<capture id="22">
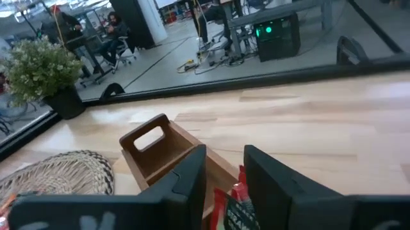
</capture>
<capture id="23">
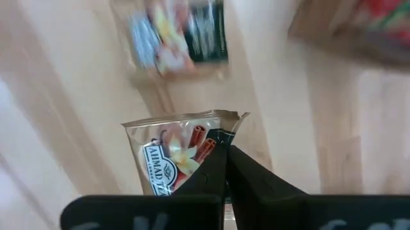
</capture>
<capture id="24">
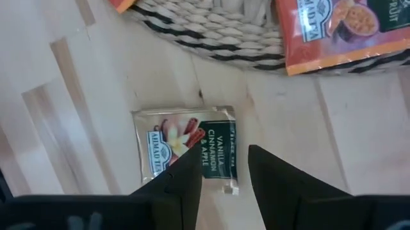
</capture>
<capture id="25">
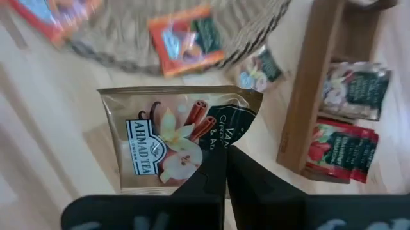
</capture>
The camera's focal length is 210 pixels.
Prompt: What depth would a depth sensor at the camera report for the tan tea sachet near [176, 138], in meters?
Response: 0.107 m.

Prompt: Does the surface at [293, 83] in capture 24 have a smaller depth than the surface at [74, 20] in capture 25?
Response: Yes.

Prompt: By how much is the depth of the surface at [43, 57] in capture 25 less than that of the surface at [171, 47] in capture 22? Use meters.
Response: 4.523 m.

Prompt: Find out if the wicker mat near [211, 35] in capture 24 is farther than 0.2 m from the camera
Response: No.

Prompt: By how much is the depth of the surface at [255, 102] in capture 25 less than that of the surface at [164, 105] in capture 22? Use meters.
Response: 0.361 m.

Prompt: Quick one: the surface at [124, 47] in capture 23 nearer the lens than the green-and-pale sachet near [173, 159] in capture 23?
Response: No.

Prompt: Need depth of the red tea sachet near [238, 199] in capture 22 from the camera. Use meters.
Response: 0.140 m.

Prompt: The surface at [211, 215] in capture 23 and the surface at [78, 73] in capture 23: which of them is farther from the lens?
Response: The surface at [78, 73] in capture 23.

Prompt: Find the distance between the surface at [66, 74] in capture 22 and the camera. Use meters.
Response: 0.530 m.

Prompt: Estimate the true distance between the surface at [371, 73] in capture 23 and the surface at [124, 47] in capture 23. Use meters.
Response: 0.200 m.

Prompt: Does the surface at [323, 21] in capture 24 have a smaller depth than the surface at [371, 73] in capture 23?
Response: Yes.

